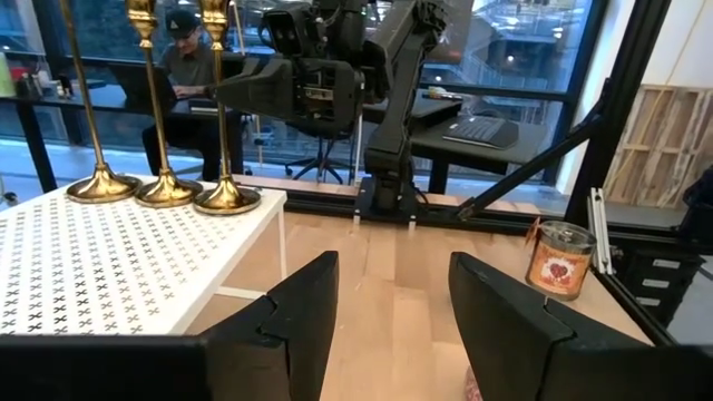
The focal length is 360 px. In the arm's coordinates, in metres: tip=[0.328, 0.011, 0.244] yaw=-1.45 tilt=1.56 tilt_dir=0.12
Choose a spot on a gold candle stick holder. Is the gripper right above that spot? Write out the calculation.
Gold candle stick holder: pixel (105, 188)
Where the gripper would land: below the image
Gap right in the image ≈ -0.266 m
Gap up in the image ≈ 0.250 m
Image right, in the arm's axes = (cos(yaw), sin(yaw)) = (cos(-1.45), sin(-1.45)) = (0.121, -0.993)
Image up, in the arm's axes = (-sin(yaw), cos(yaw)) = (0.993, 0.121)
Move = gap right * image right + gap up * image up = -0.266 * (0.121, -0.993) + 0.250 * (0.993, 0.121) = (0.216, 0.294) m
New position = tip + move = (0.328, 0.011) + (0.216, 0.294) = (0.544, 0.305) m
Length of the move = sqrt(0.216^2 + 0.294^2) = 0.365 m
Lined up (within 0.02 m)? 0.365 >= 0.02, so no
